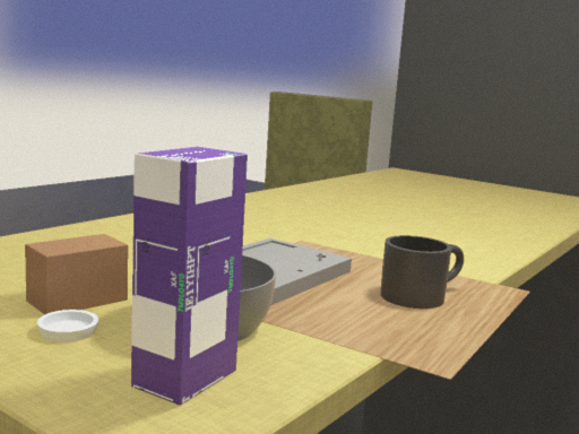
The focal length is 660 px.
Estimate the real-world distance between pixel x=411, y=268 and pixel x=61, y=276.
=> around 34 centimetres
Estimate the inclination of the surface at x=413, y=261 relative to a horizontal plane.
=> around 90 degrees
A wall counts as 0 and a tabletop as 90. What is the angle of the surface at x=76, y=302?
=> around 0 degrees
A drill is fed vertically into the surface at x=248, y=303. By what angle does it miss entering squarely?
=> around 86 degrees
